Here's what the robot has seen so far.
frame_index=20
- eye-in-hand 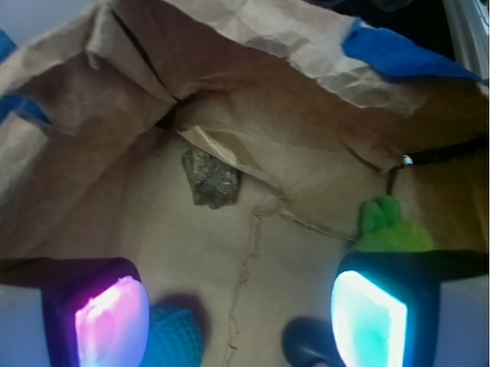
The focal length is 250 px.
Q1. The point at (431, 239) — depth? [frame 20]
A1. ~0.134 m

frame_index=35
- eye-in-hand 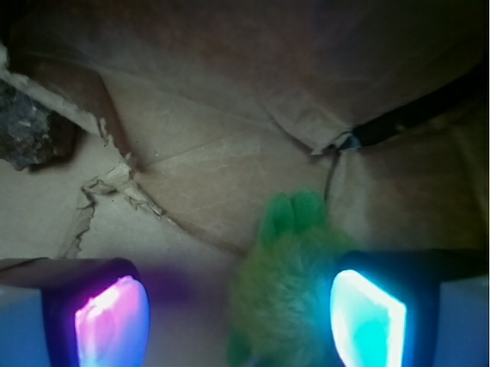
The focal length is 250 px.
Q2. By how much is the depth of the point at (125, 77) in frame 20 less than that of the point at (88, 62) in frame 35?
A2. 0.030 m

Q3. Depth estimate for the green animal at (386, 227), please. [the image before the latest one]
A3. ~0.135 m

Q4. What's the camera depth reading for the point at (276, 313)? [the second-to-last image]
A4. ~0.146 m

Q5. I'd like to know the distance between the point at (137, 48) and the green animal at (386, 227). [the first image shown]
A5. ~0.143 m

